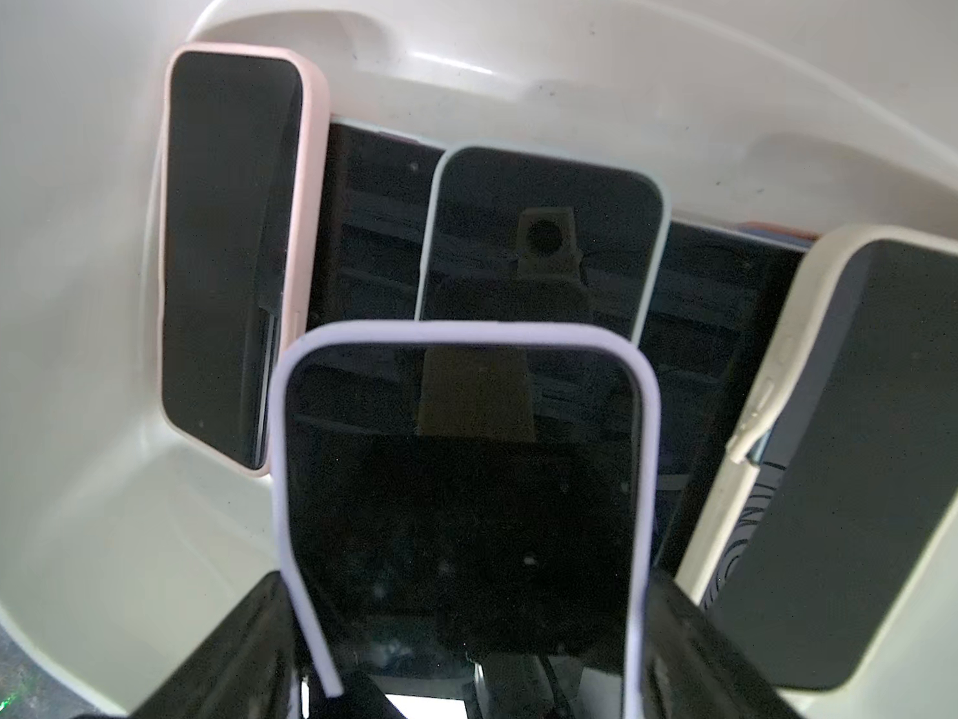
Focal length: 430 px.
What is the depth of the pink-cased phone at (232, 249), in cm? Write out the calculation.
True size ≈ 15.0 cm
Edges: (212, 451), (253, 45)
Size in pixels = √((253 − 212)² + (451 − 45)²) = 408 px
Depth = focal length × true size ÷ size in pixels = 430 × 15.0 ÷ 408 = 15.8 cm
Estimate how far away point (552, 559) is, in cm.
8.7
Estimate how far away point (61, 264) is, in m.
0.171
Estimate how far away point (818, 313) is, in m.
0.118
